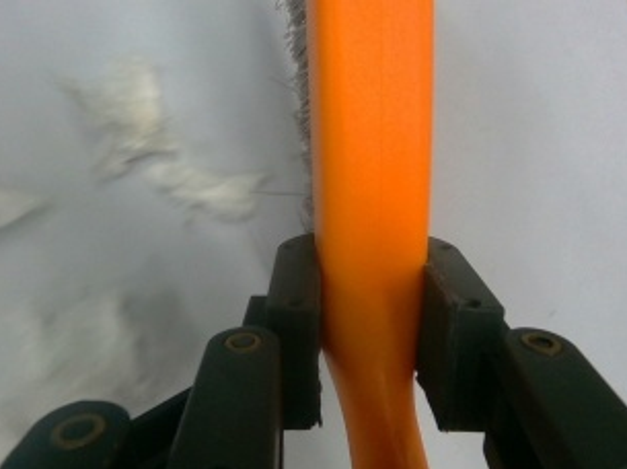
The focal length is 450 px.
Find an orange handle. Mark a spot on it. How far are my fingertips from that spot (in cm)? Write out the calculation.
Where the fingertips would meet: at (359, 272), depth ≈ 11.2 cm
Orange handle: at (371, 35), depth ≈ 7.9 cm
Ahead = object depth - fingertip depth = 7.9 - 11.2 = -3.3 cm
Right of the fingertips ≈ -0.1 cm
Down from the fingertips ≈ -4.4 cm
Straight-line distance = √(ahead² + right² + down²) = √((-3.3)² + (-0.1)² + (-4.4)²) = 5.5 cm
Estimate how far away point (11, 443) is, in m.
0.16
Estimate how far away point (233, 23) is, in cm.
17.9
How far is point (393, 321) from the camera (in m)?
0.09
